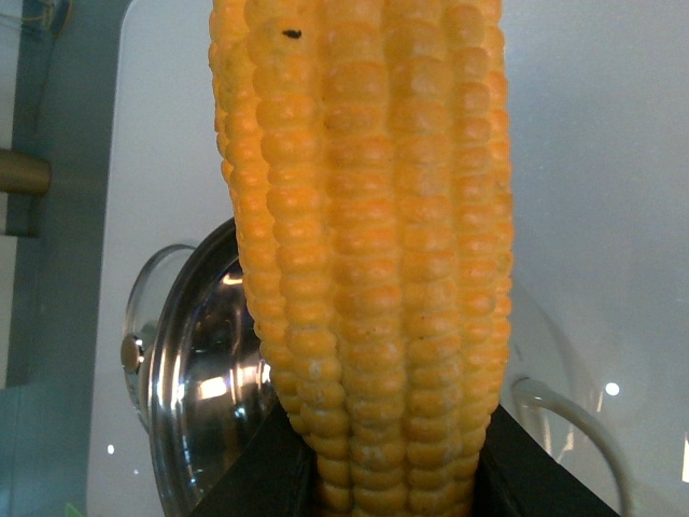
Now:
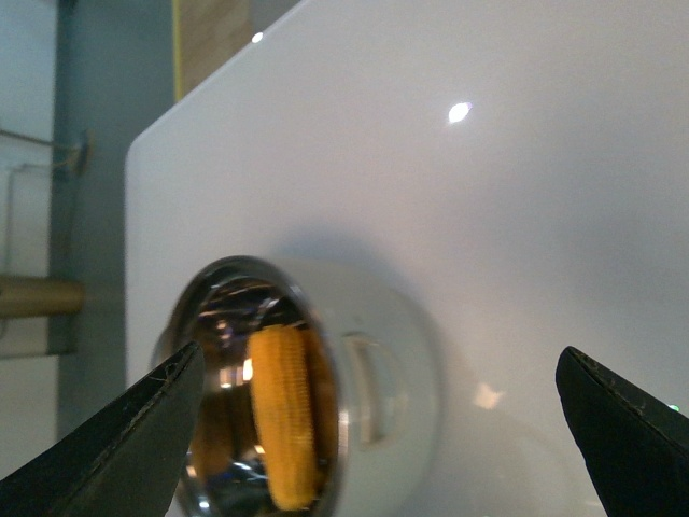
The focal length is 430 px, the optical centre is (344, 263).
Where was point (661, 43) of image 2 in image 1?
out of view
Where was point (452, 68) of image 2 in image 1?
out of view
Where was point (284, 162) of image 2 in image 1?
hidden
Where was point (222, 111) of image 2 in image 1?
out of view
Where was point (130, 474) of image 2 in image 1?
on the gripper
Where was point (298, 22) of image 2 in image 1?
out of view
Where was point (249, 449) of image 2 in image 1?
hidden
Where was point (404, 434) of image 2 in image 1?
out of view
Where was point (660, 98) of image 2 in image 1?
out of view
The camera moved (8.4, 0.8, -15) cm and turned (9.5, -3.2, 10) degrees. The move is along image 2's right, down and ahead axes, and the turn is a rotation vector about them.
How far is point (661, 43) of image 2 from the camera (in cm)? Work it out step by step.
In image 1: out of view, so can't triangulate
Depth ~ 30.7 cm
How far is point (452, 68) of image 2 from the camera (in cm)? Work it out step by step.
In image 1: out of view, so can't triangulate
Depth ~ 41.1 cm
